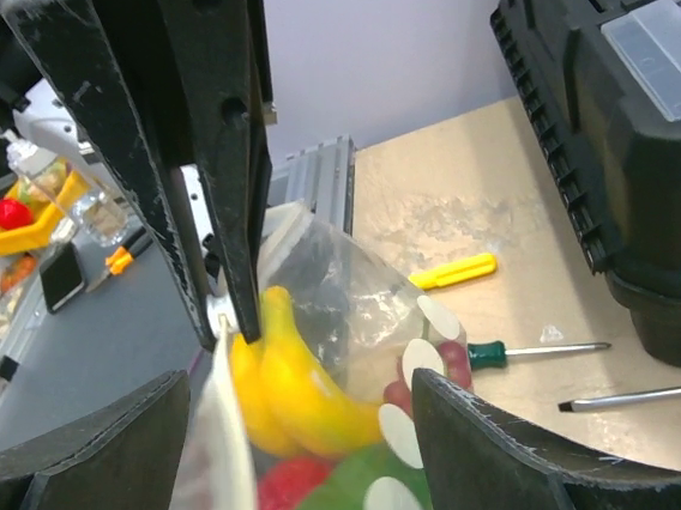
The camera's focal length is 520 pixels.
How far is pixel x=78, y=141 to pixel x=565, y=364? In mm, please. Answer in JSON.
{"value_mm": 427}

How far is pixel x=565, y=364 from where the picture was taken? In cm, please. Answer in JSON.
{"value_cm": 41.0}

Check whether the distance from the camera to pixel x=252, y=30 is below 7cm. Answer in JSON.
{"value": false}

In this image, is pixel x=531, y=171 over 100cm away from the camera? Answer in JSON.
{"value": false}

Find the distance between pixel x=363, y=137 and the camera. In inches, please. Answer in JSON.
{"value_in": 29.0}

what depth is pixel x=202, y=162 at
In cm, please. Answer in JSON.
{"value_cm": 15.5}

